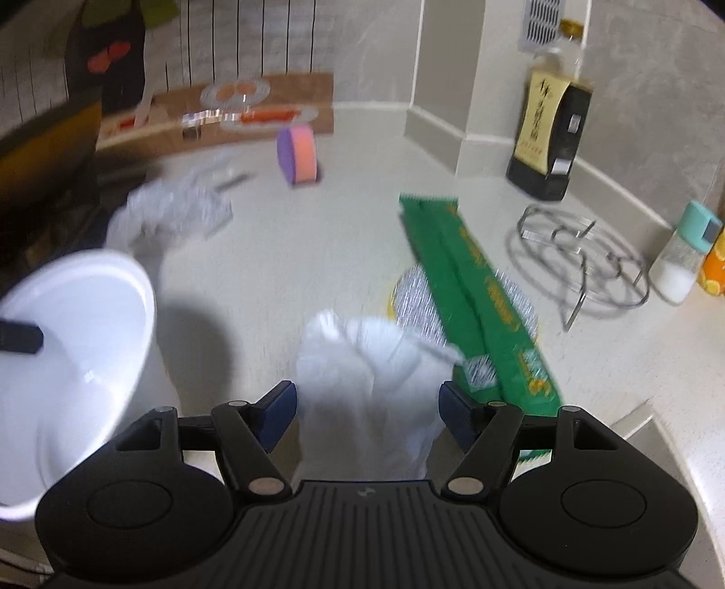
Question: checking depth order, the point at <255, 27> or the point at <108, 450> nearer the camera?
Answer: the point at <108, 450>

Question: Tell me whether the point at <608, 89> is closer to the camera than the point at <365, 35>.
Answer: yes

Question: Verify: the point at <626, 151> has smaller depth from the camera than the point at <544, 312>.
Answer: no

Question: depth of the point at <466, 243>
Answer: 23.9 centimeters

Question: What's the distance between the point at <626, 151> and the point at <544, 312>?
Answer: 32.2 centimeters

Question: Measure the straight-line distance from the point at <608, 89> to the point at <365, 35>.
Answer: 39.0 centimeters

